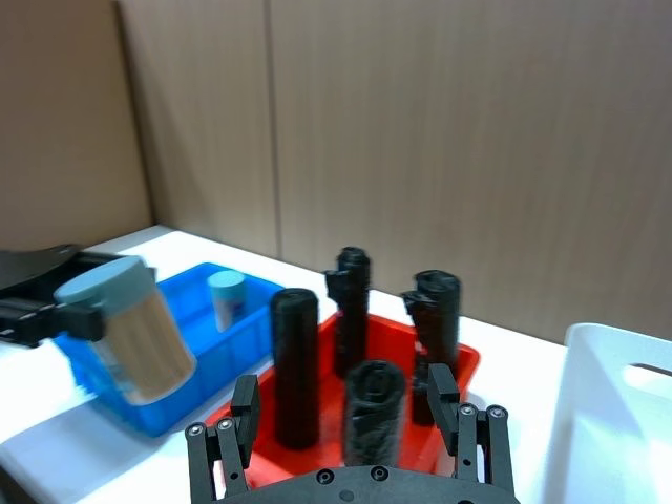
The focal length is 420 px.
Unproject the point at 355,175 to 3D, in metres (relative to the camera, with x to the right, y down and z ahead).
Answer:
(0.035, -0.123, 0.665)

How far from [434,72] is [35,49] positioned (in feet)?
2.205

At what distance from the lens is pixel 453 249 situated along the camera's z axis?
24.37 inches

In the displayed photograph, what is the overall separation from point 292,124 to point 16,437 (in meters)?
0.552

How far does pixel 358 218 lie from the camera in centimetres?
68.8

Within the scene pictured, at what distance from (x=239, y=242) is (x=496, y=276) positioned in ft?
1.665

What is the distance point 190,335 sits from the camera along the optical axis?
0.583 meters

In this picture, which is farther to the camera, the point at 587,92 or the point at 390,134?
the point at 390,134

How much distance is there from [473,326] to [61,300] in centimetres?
54.1

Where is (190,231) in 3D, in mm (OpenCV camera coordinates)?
(-323, -47, 932)

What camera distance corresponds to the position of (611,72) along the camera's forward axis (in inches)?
17.77

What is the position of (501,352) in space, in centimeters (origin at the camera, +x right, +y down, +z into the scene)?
(22.8, 13.6, 56.1)

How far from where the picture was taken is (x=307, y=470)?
1.270 ft

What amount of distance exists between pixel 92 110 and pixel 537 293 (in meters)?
0.860

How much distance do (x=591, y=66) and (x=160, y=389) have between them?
0.533 metres

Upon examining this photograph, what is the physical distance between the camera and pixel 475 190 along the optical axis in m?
0.573

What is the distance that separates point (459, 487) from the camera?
0.108 meters

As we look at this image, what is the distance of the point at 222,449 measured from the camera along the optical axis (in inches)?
5.13

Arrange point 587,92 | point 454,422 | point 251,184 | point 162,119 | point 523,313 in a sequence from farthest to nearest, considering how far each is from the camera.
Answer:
point 162,119 → point 251,184 → point 523,313 → point 587,92 → point 454,422

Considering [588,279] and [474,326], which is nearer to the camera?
[588,279]

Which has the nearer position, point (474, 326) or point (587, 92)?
point (587, 92)

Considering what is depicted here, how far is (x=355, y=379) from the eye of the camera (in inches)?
10.61

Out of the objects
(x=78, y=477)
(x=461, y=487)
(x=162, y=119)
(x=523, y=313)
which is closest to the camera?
(x=461, y=487)
